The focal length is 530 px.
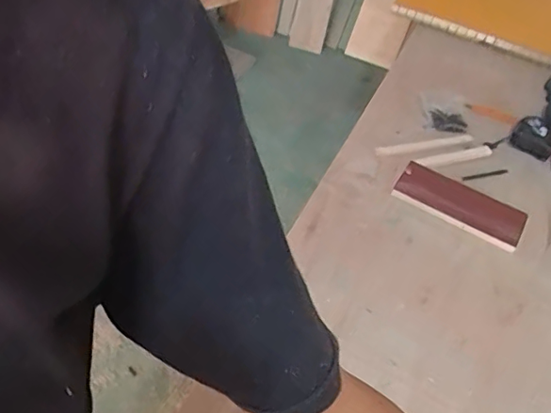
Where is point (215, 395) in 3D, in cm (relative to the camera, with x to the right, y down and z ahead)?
(-6.7, 20.9, 57.6)

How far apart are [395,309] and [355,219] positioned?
15.3cm

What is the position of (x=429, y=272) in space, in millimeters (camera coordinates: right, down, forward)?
(217, 93, 748)

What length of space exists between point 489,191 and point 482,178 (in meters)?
0.03

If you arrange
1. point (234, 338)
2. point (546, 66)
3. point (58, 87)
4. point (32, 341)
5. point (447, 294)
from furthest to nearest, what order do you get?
point (546, 66) > point (447, 294) > point (234, 338) > point (32, 341) > point (58, 87)

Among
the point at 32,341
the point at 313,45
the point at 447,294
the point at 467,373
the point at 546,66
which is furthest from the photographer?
the point at 313,45

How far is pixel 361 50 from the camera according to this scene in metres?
2.50

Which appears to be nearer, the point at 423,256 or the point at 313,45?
the point at 423,256

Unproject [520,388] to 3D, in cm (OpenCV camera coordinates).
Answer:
(29.7, 22.1, 64.3)

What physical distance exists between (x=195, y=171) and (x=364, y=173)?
2.264 ft

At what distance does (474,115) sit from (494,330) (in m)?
0.45

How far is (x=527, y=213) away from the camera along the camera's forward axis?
0.82m

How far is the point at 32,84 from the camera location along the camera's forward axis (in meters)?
0.17

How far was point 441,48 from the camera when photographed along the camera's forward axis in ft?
3.72

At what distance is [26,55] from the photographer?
0.17 m

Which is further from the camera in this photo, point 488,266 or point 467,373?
point 488,266

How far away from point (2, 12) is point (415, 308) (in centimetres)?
64.3

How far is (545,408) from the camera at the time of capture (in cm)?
62.8

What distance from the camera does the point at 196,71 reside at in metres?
0.20

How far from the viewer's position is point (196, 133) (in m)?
0.20

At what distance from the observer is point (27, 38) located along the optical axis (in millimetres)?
167

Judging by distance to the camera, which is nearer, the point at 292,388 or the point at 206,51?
the point at 206,51

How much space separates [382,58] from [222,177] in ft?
7.41
